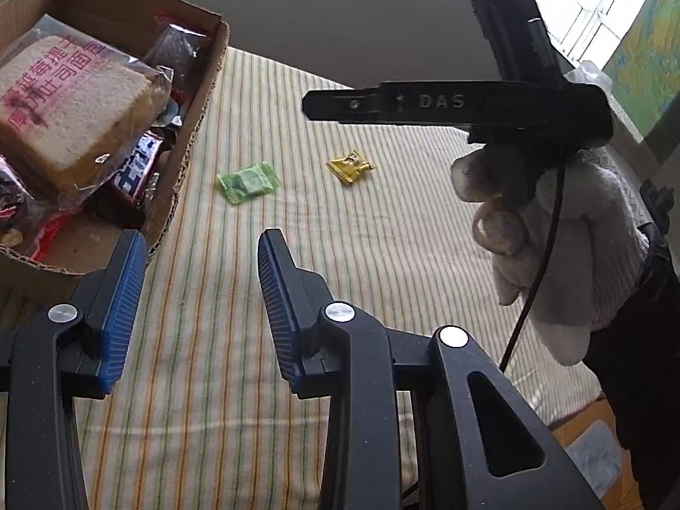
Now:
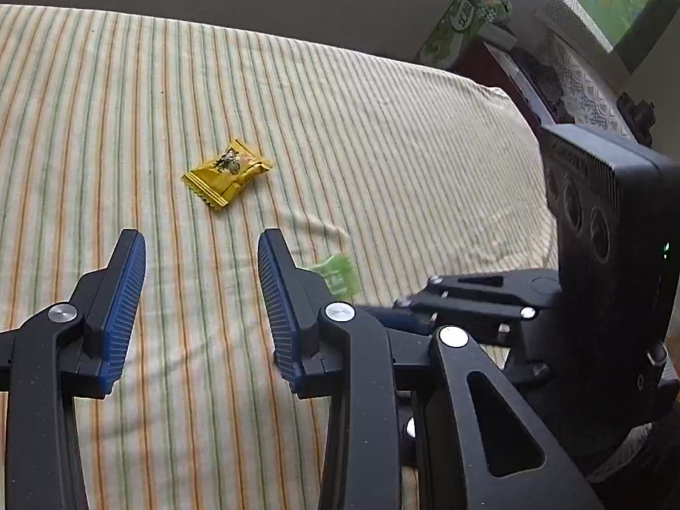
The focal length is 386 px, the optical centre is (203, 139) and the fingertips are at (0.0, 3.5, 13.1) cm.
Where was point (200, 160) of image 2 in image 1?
[335, 157]
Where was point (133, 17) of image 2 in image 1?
[285, 67]
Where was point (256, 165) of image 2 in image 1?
[367, 165]
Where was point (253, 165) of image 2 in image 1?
[365, 164]
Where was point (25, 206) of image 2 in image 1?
[241, 159]
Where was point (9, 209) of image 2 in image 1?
[231, 159]
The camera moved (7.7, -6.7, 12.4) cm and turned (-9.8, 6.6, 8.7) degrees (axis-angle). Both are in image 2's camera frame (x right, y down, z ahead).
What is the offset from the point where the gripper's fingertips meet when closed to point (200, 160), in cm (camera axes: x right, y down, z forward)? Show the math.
Same point in image 1: (335, 157)
Lens distortion: small
Corrected for the turn = (335, 157) rotated by (9.8, -6.6, -8.7) degrees = (284, 75)
Disparity in y = 75 - 160 = -85 px
Pixels from centre = 75 - 139 = -64 px
Depth = (focal length × move down - pixels from centre × move ahead) / disparity = (386 × (-6.7) - (-64) × 12.4) / (-85) = (-2586.2 - (-793.6)) / (-85) = -1792.6 / (-85) = 21.1 cm
Right of the camera = (x - centre x) × depth / focal length = (200 - 203) × 21.1 / 386 = -0.2 cm
Down from the camera = (y - centre y) × depth / focal length = (160 - 139) × 21.1 / 386 = 1.1 cm
Offset = (right, down, depth) - fingertips = (-0.2, 1.1, 21.1) - (0.0, 3.5, 13.1) = (-0.2, -2.4, 8.0) cm
If I closed now, would that point be between the fingertips? no
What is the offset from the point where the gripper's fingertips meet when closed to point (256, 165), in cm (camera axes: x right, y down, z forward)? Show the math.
Same point in image 1: (367, 165)
Lens distortion: small
Corrected for the turn = (367, 165) rotated by (9.8, -6.6, -8.7) degrees = (315, 78)
Disparity in y = 78 - 165 = -87 px
Pixels from centre = 78 - 139 = -61 px
Depth = (focal length × move down - pixels from centre × move ahead) / disparity = (386 × (-6.7) - (-61) × 12.4) / (-87) = (-2586.2 - (-756.4)) / (-87) = -1829.8 / (-87) = 21.0 cm
Right of the camera = (x - centre x) × depth / focal length = (256 - 203) × 21.0 / 386 = 2.9 cm
Down from the camera = (y - centre y) × depth / focal length = (165 - 139) × 21.0 / 386 = 1.4 cm
Offset = (right, down, depth) - fingertips = (2.9, 1.4, 21.0) - (0.0, 3.5, 13.1) = (2.9, -2.1, 7.9) cm
If I closed now, would that point be between the fingertips? no
